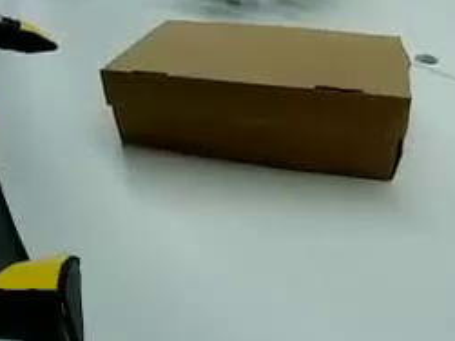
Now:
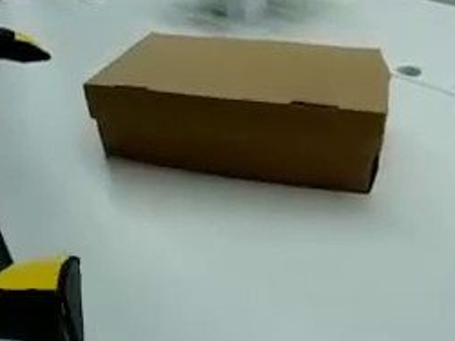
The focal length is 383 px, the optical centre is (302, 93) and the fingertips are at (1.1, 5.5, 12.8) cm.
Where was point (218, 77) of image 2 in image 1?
[238, 62]
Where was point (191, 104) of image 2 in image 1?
[210, 89]
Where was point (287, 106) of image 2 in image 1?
[310, 90]
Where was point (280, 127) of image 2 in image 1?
[301, 113]
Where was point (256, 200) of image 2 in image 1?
[277, 188]
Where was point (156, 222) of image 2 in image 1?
[174, 210]
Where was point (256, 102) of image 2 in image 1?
[278, 87]
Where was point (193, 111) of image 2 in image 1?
[213, 97]
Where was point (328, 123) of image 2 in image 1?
[351, 109]
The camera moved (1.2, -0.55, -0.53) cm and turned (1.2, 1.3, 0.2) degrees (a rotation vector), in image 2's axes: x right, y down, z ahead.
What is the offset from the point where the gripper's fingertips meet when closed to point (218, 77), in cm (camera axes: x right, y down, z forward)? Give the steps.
In image 1: (238, 62)
Lens distortion: too large to triangulate
Estimated depth: about 36.7 cm
Right of the camera: about -8.2 cm
Down from the camera: about -1.6 cm
Offset = (right, down, depth) - fingertips = (-8.2, -1.6, 36.7) - (1.1, 5.5, 12.8) = (-9.3, -7.1, 23.9) cm
Between the fingers? no
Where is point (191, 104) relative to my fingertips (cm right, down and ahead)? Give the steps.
In image 1: (210, 89)
Lens distortion: too large to triangulate
Estimated depth: about 33.8 cm
Right of the camera: about -10.1 cm
Down from the camera: about 1.0 cm
Offset = (right, down, depth) - fingertips = (-10.1, 1.0, 33.8) - (1.1, 5.5, 12.8) = (-11.2, -4.5, 21.0) cm
Between the fingers? no
